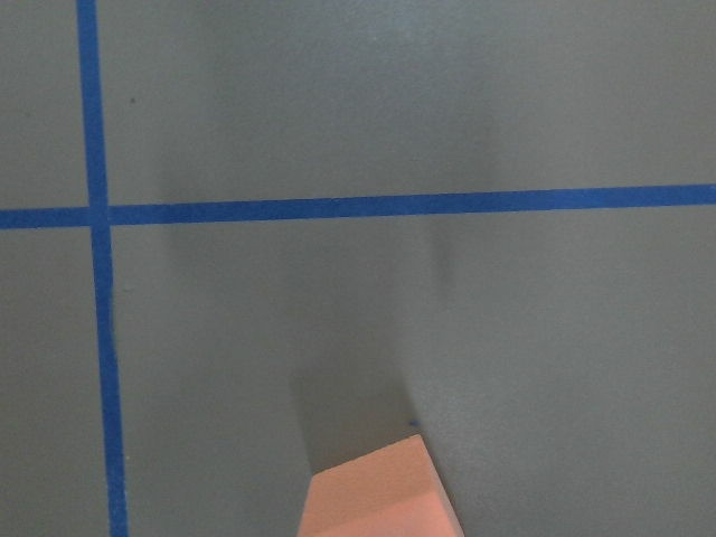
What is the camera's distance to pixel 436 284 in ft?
0.859

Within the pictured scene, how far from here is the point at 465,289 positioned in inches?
10.31

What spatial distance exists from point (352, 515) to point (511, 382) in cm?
10.6

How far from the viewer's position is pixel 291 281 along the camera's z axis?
263 millimetres

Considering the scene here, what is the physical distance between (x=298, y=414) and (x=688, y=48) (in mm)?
267

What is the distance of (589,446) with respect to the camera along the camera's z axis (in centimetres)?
26.6

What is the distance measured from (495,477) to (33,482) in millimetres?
243

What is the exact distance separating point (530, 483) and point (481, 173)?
162 mm

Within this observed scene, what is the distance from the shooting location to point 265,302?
0.865ft

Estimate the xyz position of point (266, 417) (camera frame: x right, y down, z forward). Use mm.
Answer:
(-47, 78, 267)

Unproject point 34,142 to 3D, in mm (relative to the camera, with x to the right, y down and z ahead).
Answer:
(-164, -63, 260)

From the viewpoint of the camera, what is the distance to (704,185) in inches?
10.09

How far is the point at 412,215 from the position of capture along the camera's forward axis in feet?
0.852

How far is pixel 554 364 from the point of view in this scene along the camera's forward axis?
0.866 feet

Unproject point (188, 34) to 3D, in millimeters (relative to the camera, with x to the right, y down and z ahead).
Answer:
(-84, -115, 256)

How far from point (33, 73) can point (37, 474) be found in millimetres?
208

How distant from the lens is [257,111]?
0.257 m

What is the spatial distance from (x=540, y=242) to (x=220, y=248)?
6.36 inches
